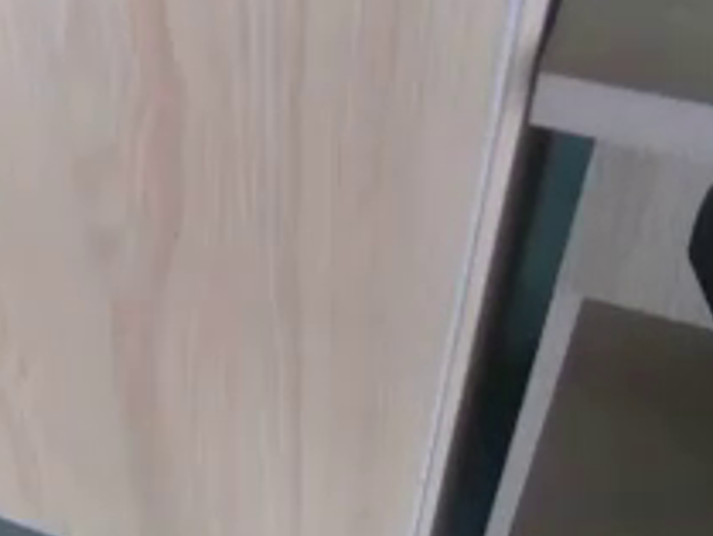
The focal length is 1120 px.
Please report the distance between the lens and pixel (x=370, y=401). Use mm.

Close to 661 mm.

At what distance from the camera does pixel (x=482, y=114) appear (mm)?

483 mm from the camera.

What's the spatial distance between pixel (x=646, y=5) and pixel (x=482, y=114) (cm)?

About 8 cm.

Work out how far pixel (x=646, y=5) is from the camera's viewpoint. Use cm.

About 49 cm from the camera.

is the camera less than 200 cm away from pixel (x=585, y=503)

Yes

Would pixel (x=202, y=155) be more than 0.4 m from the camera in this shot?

Yes

